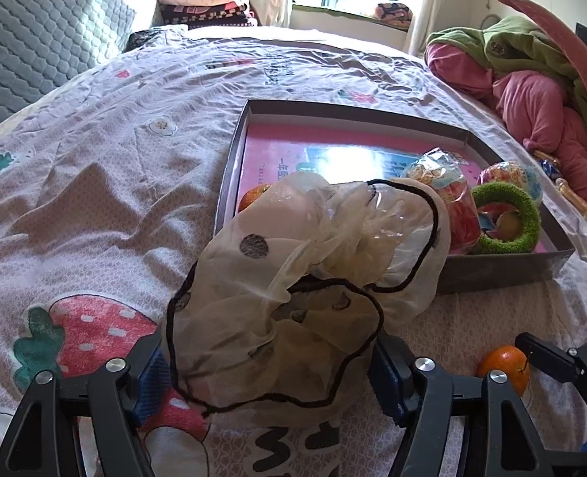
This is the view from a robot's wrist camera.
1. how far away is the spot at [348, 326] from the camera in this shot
About 9.6 centimeters
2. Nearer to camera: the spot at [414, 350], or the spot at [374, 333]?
The spot at [374, 333]
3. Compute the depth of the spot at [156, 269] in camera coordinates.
About 14.1 centimeters
